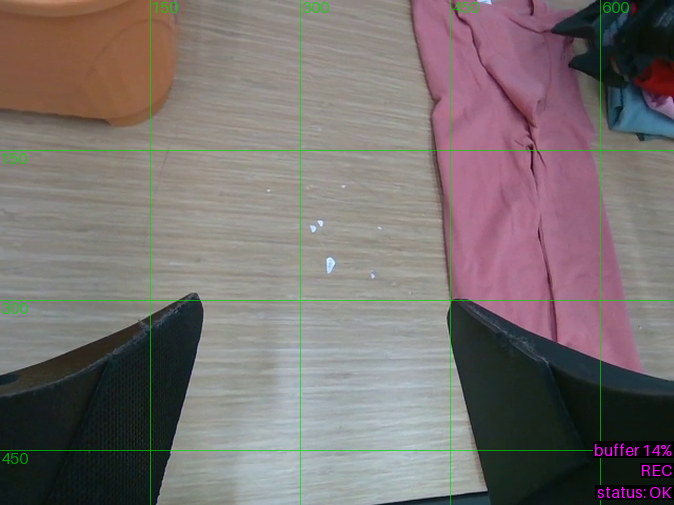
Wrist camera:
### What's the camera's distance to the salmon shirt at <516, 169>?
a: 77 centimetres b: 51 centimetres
b: 51 centimetres

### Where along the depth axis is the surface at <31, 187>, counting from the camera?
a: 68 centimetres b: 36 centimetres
b: 36 centimetres

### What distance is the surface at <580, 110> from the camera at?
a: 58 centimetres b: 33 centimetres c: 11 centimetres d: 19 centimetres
a: 58 centimetres

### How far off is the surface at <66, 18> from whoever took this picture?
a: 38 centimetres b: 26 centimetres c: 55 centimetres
b: 26 centimetres

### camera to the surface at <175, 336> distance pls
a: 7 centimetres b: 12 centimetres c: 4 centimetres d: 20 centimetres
b: 12 centimetres

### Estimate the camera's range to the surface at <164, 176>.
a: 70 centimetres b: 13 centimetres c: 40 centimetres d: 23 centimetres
c: 40 centimetres

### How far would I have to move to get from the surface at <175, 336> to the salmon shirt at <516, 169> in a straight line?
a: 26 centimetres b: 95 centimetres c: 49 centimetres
c: 49 centimetres

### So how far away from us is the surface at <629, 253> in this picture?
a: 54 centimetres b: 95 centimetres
a: 54 centimetres

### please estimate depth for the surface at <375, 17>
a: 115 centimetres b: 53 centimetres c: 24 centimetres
b: 53 centimetres

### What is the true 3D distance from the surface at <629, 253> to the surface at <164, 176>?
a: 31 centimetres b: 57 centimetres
b: 57 centimetres

